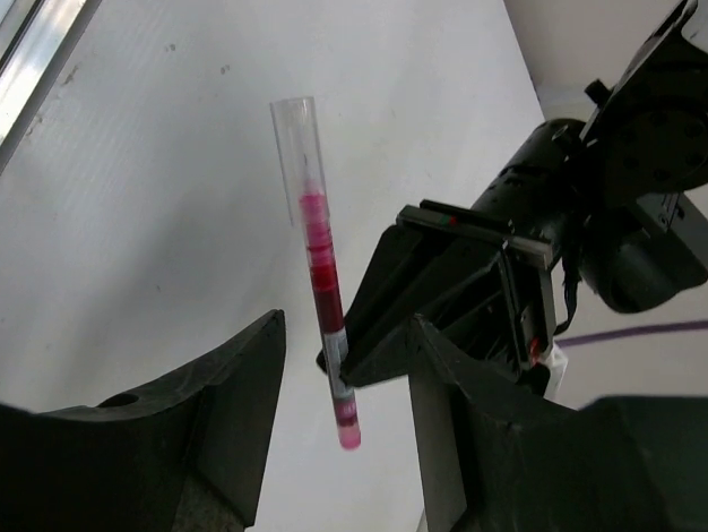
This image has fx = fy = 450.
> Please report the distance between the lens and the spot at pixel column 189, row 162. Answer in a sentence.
The range from the camera to the spot at pixel column 189, row 162 is 31 cm.
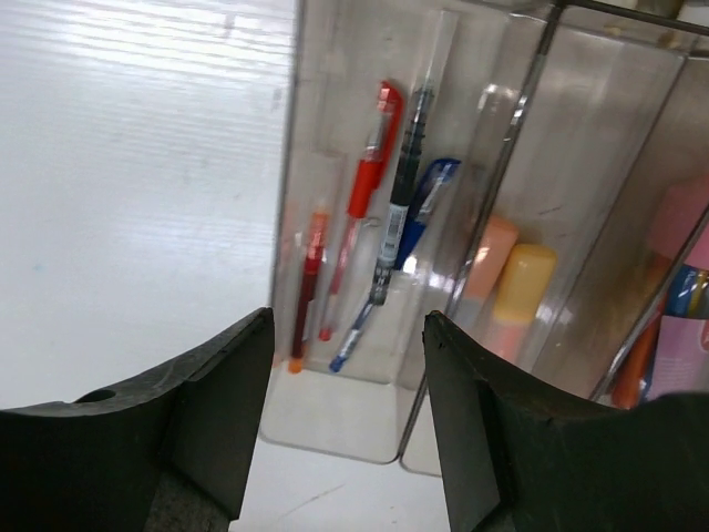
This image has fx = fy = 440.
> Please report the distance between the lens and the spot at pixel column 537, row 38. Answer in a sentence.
The range from the camera to the spot at pixel column 537, row 38 is 19 cm.
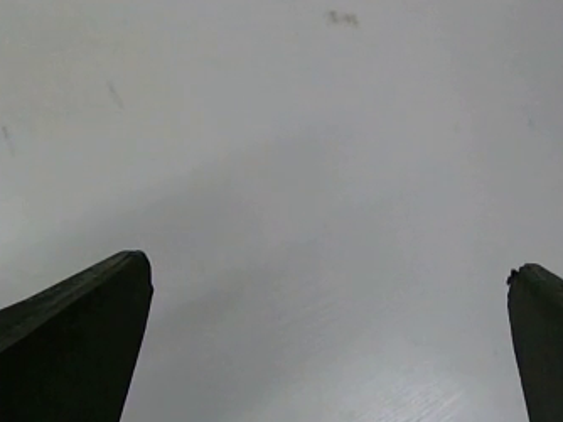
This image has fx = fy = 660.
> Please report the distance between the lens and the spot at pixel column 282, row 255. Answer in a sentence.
The range from the camera to the spot at pixel column 282, row 255 is 43 cm.
